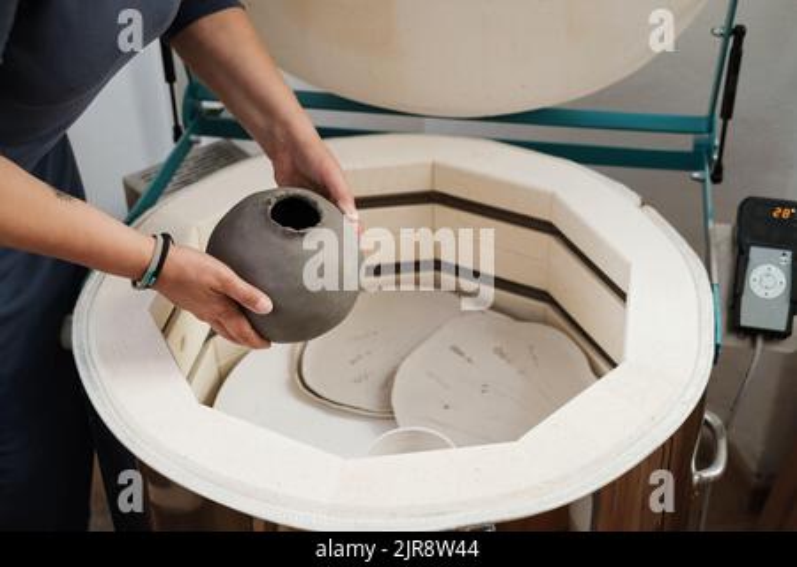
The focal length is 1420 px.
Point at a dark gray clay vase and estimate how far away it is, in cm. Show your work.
Location: (286, 261)
Endpoints: (254, 195), (324, 332)
Apparent span = sqrt((324 - 254)**2 + (332 - 195)**2) = 154 px
Real span ~ 16.4 cm
Depth = focal length * real span / apparent span = 1420 * 16.4 / 154 = 151.2 cm
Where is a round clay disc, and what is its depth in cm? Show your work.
Location: (487, 378)
Endpoints: (394, 396), (587, 362)
Apparent span = sqrt((587 - 394)**2 + (396 - 362)**2) = 196 px
Real span ~ 25.0 cm
Depth = focal length * real span / apparent span = 1420 * 25.0 / 196 = 181.1 cm
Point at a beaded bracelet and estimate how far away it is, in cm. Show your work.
Location: (154, 261)
Endpoints: (142, 287), (167, 233)
Apparent span = sqrt((167 - 142)**2 + (287 - 233)**2) = 60 px
Real span ~ 6.3 cm
Depth = focal length * real span / apparent span = 1420 * 6.3 / 60 = 149.1 cm
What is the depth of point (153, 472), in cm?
147.3
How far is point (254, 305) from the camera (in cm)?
149.2
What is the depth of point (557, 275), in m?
1.87
